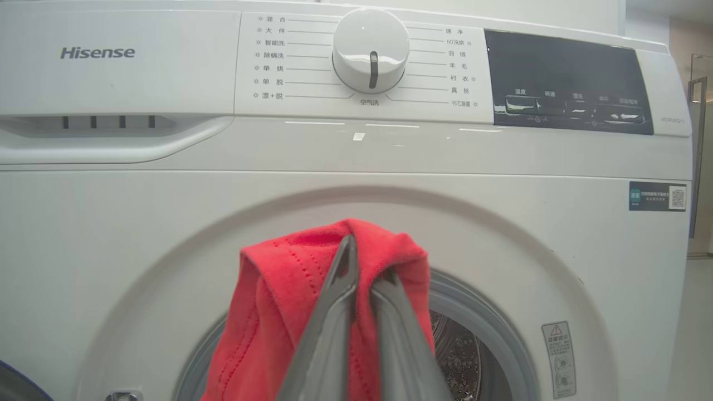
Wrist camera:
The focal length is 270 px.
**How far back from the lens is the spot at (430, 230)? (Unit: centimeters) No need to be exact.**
Depth: 19 cm.

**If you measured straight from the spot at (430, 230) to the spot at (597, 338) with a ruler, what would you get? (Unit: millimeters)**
My estimate is 175 mm.

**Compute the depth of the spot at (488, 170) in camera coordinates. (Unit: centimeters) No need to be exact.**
About 19 cm.

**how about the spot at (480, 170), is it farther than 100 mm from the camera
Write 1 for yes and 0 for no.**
1

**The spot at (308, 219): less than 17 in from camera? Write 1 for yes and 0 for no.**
1

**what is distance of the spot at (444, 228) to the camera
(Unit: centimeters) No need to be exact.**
20 cm from the camera.

